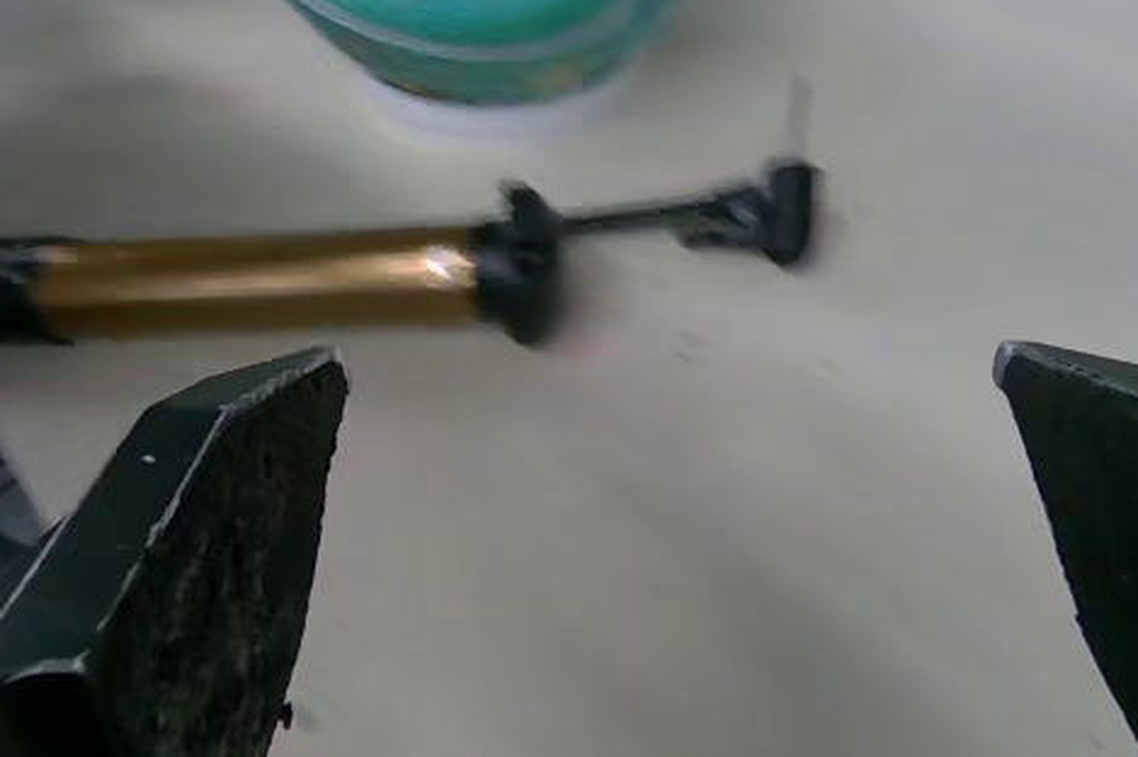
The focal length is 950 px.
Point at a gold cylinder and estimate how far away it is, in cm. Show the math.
Position in the image: (396, 275)
Edge pixels: (252, 238), (256, 328)
Size in pixels = √((256 − 252)² + (328 − 238)²) = 90 px
Actual size ≈ 2.7 cm
Depth = focal length × actual size / size in pixels = 950 × 2.7 / 90 = 28.5 cm
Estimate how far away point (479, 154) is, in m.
0.351
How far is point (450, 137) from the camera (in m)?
0.361
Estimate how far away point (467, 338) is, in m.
0.280
